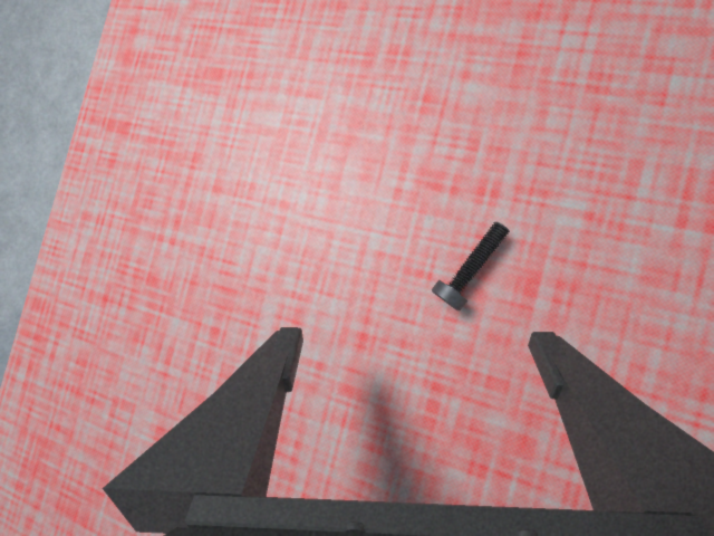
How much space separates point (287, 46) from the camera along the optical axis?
8.18 inches

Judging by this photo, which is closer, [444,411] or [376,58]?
[444,411]

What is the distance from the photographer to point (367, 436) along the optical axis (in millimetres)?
179

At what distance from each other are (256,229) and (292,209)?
22 millimetres

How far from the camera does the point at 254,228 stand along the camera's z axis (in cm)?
20.3

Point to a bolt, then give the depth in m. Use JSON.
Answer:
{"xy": [470, 267], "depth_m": 0.165}

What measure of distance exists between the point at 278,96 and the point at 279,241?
78 mm

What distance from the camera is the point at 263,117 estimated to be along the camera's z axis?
8.16 inches

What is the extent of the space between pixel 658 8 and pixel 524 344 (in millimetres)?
154

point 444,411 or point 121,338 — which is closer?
point 444,411

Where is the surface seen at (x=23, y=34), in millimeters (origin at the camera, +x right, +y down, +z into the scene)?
(-1171, -822, 1370)

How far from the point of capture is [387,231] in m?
0.185

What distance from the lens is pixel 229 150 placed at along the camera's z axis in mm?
211

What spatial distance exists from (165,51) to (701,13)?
263 millimetres

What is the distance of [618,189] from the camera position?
0.163 metres

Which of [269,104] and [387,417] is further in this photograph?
[269,104]

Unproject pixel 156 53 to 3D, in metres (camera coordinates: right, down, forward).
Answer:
(-0.118, -0.126, 0.229)

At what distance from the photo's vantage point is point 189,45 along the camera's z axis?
0.224m
